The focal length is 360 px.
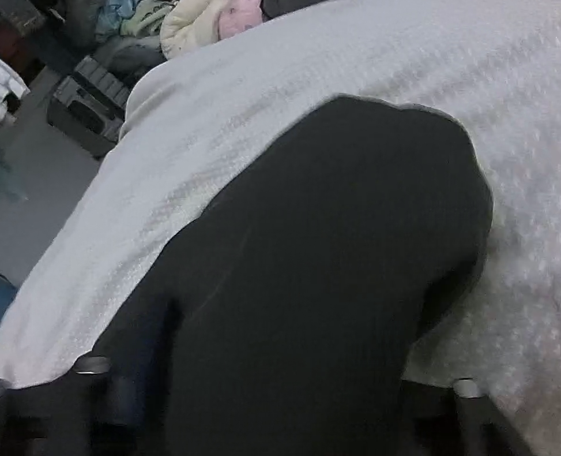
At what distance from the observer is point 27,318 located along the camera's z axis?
1.272 ft

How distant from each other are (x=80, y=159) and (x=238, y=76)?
1915 millimetres

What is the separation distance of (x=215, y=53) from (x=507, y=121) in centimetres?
44.6

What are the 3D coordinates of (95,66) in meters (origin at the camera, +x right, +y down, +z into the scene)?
(-0.815, -0.734, 1.323)

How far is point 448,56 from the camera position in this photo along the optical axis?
189 millimetres

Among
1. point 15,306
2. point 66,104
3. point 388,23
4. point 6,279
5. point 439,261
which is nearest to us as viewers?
point 439,261

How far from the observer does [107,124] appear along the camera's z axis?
1.408m

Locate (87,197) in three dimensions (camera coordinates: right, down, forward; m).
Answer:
(-0.339, -0.051, 0.560)

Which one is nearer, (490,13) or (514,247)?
(514,247)

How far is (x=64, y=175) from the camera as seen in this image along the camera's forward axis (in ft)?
5.993

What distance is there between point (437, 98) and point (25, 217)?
220.0 centimetres

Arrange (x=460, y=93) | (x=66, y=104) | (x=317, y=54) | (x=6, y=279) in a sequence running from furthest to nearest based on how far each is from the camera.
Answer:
1. (x=6, y=279)
2. (x=66, y=104)
3. (x=317, y=54)
4. (x=460, y=93)

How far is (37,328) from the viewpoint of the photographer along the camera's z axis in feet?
1.116

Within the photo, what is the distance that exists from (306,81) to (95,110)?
1429 millimetres

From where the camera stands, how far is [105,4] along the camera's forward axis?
1.309 metres

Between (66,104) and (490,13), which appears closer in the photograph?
(490,13)

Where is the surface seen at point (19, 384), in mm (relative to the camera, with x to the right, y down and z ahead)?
(-276, 181, 283)

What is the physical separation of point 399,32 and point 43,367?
43.9 centimetres

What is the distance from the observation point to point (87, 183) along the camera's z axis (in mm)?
1926

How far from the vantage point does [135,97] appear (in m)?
0.665

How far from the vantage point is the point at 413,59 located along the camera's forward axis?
8.23 inches

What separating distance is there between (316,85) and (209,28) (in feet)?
3.846
